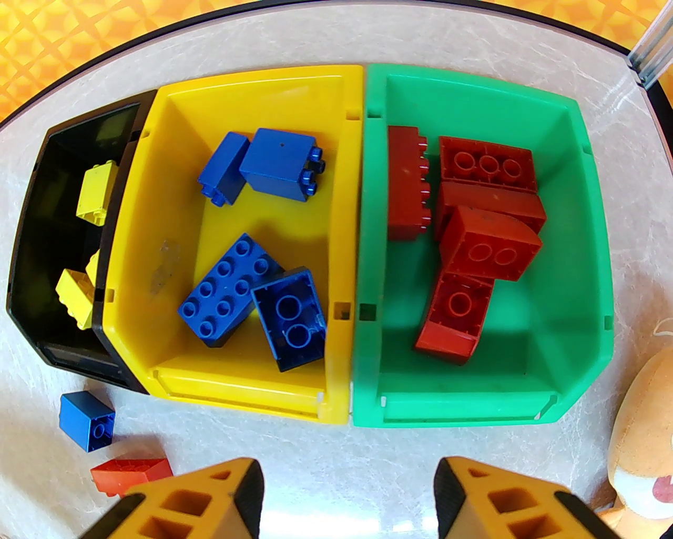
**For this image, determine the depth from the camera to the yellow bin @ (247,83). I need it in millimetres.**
155 mm.

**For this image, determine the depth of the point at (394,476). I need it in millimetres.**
198 mm.

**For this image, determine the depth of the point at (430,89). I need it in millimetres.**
152 mm.

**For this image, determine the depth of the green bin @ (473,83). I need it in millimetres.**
144 mm.

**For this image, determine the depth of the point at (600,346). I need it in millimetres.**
124 mm.

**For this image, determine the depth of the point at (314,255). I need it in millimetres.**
216 mm.

